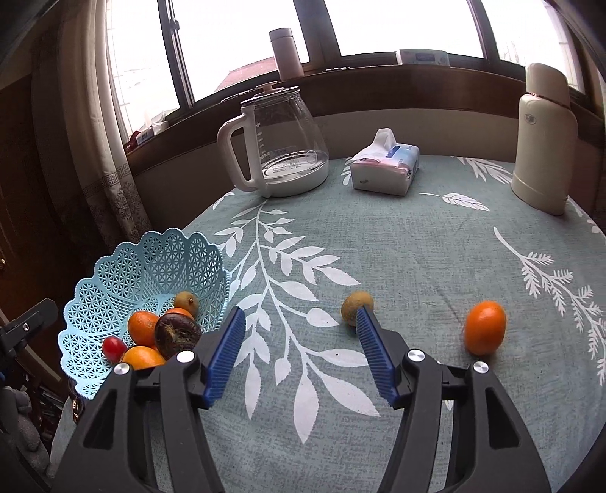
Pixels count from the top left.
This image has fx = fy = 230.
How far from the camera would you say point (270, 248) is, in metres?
Roughly 0.287 metres from the viewpoint.
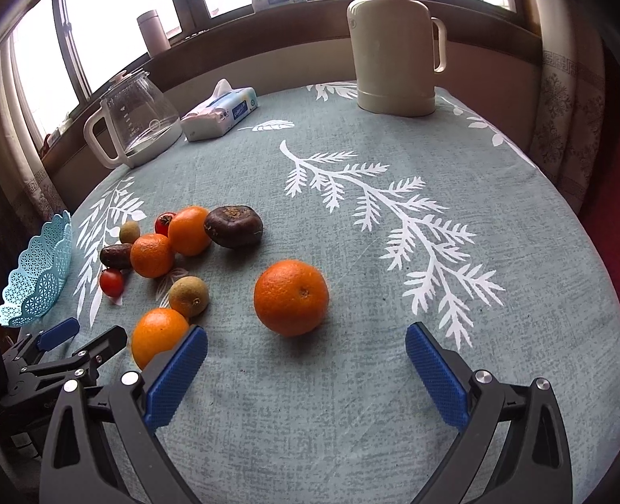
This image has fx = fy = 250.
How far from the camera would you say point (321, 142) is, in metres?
Roughly 0.257 metres from the viewpoint.
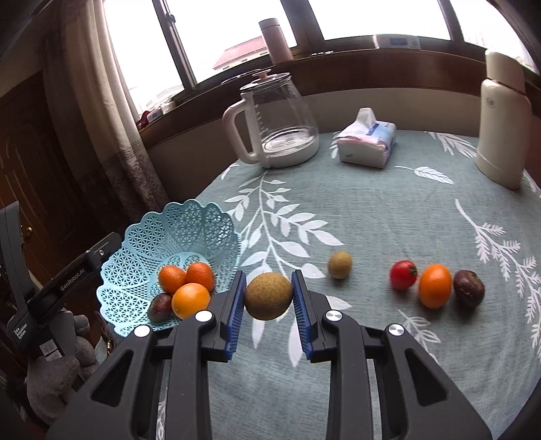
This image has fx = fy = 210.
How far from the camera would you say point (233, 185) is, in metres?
Roughly 0.419 metres from the viewpoint.
